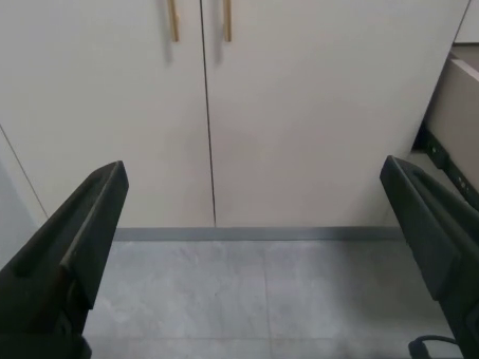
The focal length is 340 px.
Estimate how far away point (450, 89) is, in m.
0.604
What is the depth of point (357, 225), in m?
0.861
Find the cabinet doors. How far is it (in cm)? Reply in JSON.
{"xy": [316, 97], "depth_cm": 62.8}
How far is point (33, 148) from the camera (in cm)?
68.4
